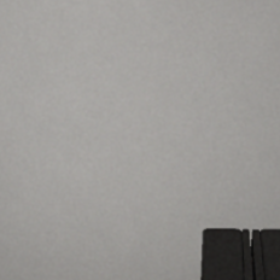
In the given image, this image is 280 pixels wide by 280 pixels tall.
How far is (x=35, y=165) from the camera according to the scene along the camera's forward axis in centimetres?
145.8

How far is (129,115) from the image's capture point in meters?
1.269

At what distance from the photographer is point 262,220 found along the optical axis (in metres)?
1.484

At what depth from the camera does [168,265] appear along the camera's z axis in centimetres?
172.3

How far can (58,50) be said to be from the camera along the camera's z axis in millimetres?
1165

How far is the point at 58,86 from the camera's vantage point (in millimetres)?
1240

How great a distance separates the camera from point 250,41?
105.7 centimetres
